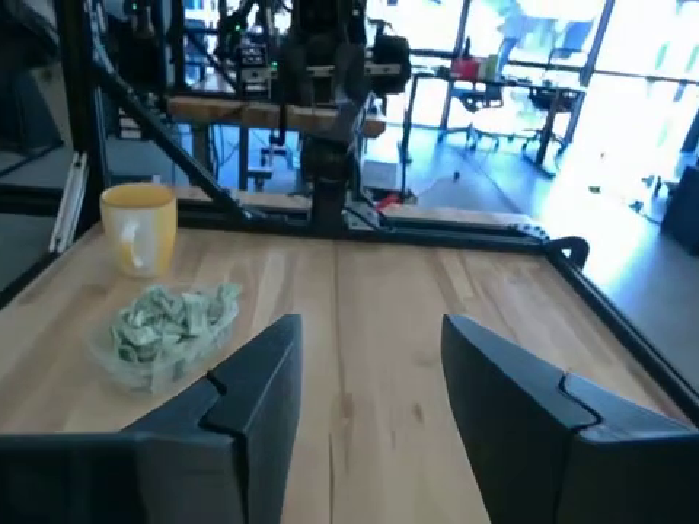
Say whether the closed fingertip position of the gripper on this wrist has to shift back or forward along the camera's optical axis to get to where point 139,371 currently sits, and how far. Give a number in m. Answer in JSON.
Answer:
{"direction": "forward", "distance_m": 0.293}

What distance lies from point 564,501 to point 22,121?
404.4 cm

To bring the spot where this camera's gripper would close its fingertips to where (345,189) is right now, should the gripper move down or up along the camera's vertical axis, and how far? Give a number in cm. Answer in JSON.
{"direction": "up", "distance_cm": 13.0}

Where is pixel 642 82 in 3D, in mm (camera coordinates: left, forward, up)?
(-2521, 4104, 1546)

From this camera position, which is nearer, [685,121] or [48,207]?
[48,207]

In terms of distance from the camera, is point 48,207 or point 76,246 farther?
point 48,207

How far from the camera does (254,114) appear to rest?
1615 mm

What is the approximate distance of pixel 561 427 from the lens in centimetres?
6.5

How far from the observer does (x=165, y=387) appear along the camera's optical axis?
42.5 centimetres

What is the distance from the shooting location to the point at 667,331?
2110mm

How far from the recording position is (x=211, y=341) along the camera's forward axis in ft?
1.484

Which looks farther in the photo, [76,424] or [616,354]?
[616,354]

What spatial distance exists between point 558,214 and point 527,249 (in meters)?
2.815

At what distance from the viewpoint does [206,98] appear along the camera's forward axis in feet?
5.596

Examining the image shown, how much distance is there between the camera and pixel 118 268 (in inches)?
24.09

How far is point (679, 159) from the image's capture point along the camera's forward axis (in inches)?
159.92

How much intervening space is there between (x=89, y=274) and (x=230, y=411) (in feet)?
2.008

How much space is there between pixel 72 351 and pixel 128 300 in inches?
3.96

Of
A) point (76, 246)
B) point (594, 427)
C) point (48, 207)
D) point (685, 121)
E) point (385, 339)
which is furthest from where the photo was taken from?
point (685, 121)

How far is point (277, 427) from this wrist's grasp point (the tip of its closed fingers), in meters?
0.040

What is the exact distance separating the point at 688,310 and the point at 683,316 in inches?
2.94

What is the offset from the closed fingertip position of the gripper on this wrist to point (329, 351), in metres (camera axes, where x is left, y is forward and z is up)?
(0.029, 0.400, -0.078)

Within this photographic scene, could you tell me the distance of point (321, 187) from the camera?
0.730 m

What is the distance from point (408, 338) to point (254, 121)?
4.218ft

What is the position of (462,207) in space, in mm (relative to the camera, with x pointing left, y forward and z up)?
(-757, 3219, 368)

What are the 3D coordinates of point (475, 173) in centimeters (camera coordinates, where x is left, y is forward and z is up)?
(-105.1, 400.2, 73.9)

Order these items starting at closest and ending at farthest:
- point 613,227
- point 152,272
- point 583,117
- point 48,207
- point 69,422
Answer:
point 69,422 → point 152,272 → point 48,207 → point 613,227 → point 583,117
